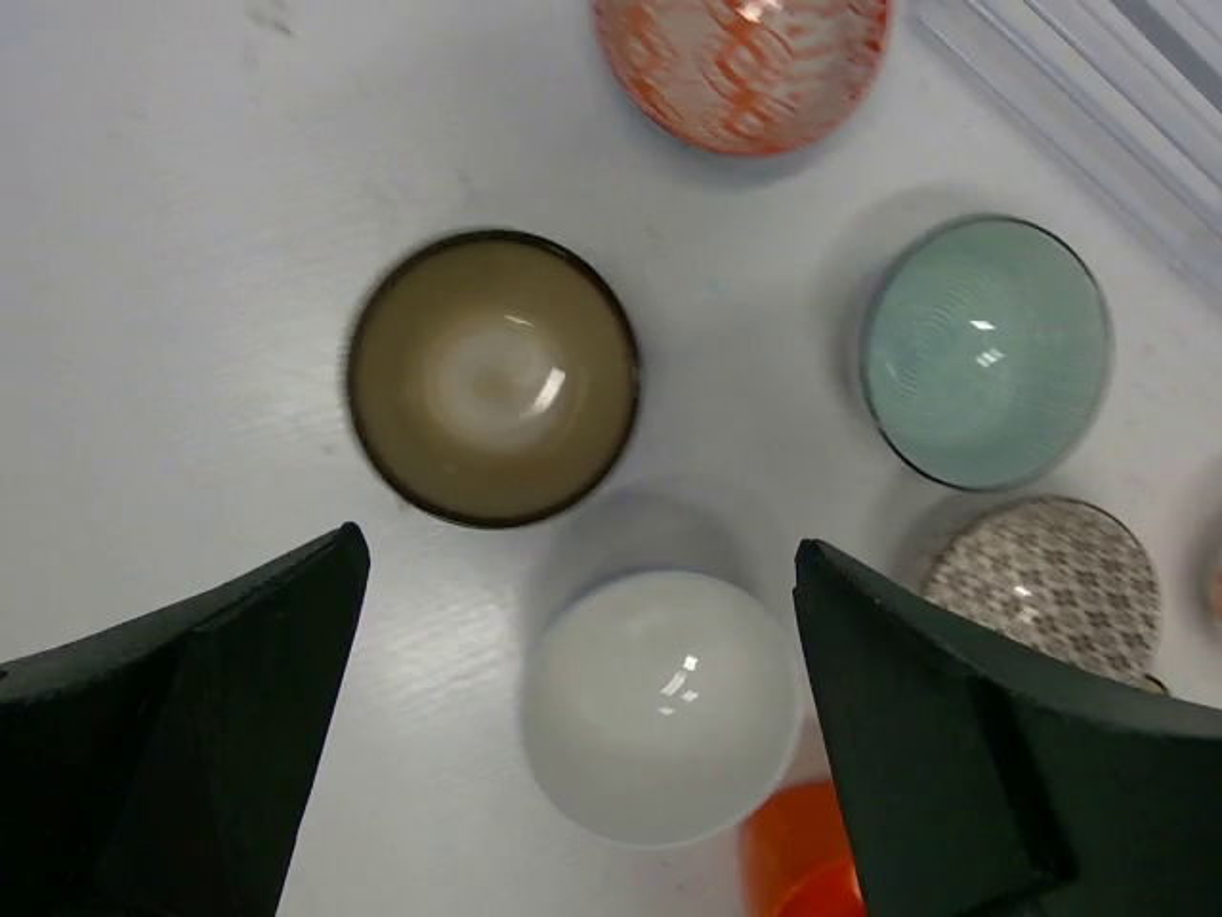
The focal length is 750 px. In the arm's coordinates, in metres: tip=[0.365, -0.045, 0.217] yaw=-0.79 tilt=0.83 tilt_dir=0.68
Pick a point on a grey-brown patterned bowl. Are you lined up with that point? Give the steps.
Grey-brown patterned bowl: at (1045, 572)
Going straight down, the gripper lands at: (555, 484)
Error right in the picture ≈ 0.229 m
Error up in the picture ≈ -0.042 m
Picture right, in the arm's axes = (cos(yaw), sin(yaw)) = (cos(-0.79), sin(-0.79)) = (0.704, -0.710)
Picture up, in the arm's axes = (-sin(yaw), cos(yaw)) = (0.710, 0.704)
Move = error right * picture right + error up * picture up = 0.229 * (0.704, -0.710) + (-0.042) * (0.710, 0.704) = (0.131, -0.192) m
Goal = tip + move = (0.365, -0.045) + (0.131, -0.192) = (0.496, -0.237) m
Distance to move = sqrt(0.131^2 + (-0.192)^2) = 0.232 m
Lined up (within 0.02 m)? 0.232 >= 0.02, so no
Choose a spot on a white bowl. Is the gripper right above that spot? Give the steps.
White bowl: at (663, 686)
Going straight down, the gripper lands at: (555, 484)
Error right in the picture ≈ 0.049 m
Error up in the picture ≈ -0.092 m
Picture right, in the arm's axes = (cos(yaw), sin(yaw)) = (cos(-0.79), sin(-0.79)) = (0.704, -0.710)
Picture up, in the arm's axes = (-sin(yaw), cos(yaw)) = (0.710, 0.704)
Move = error right * picture right + error up * picture up = 0.049 * (0.704, -0.710) + (-0.092) * (0.710, 0.704) = (-0.031, -0.100) m
Goal = tip + move = (0.365, -0.045) + (-0.031, -0.100) = (0.334, -0.145) m
Distance to move = sqrt((-0.031)^2 + (-0.100)^2) = 0.105 m
Lined up (within 0.02 m)? 0.105 >= 0.02, so no
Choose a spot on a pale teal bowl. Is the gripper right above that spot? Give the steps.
Pale teal bowl: at (986, 335)
Going straight down, the gripper lands at: (555, 484)
Error right in the picture ≈ 0.201 m
Error up in the picture ≈ 0.067 m
Picture right, in the arm's axes = (cos(yaw), sin(yaw)) = (cos(-0.79), sin(-0.79)) = (0.704, -0.710)
Picture up, in the arm's axes = (-sin(yaw), cos(yaw)) = (0.710, 0.704)
Move = error right * picture right + error up * picture up = 0.201 * (0.704, -0.710) + 0.067 * (0.710, 0.704) = (0.189, -0.096) m
Goal = tip + move = (0.365, -0.045) + (0.189, -0.096) = (0.554, -0.141) m
Distance to move = sqrt(0.189^2 + (-0.096)^2) = 0.212 m
Lined up (within 0.02 m)? 0.212 >= 0.02, so no
